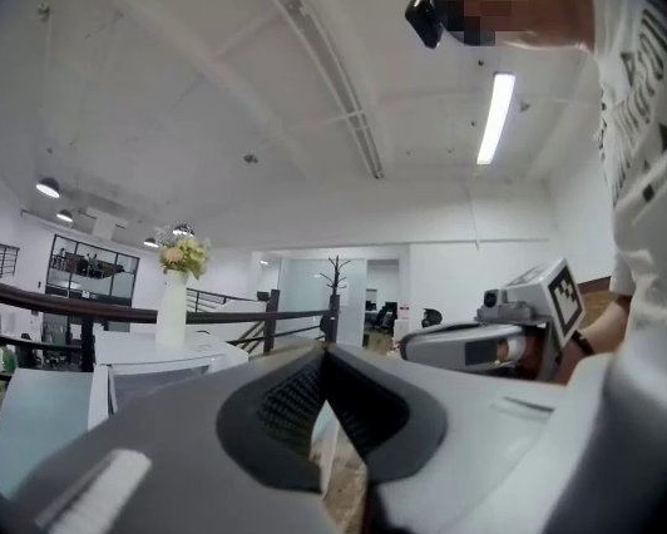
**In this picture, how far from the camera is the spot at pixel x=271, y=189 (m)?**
3.94

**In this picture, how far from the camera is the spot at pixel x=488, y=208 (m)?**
2.51

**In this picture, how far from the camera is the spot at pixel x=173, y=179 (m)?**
3.09

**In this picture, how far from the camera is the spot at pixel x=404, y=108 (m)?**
1.83

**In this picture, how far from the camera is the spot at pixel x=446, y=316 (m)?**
2.54

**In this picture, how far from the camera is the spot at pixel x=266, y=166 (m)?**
3.20

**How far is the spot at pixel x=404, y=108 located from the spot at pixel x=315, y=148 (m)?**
1.52

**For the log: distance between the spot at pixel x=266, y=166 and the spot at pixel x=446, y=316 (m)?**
4.02

